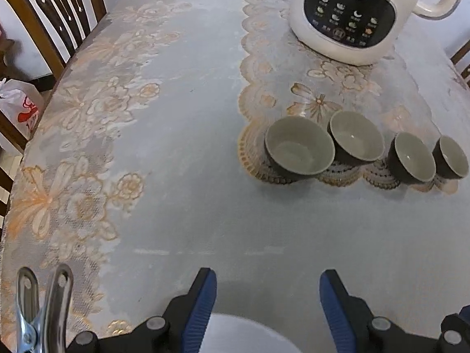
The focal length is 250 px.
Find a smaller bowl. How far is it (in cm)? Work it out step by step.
Pixel: (298, 146)
Edge pixels: (280, 118), (317, 174)
Span in pixels = sqrt((317 - 280)^2 + (174 - 118)^2) = 67 px
Real span ≈ 5.7 cm
Distance from the camera = focal length * real span / span in pixels = 250 * 5.7 / 67 = 21.3 cm
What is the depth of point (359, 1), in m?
0.20
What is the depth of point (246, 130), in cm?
23.5
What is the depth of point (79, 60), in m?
0.23
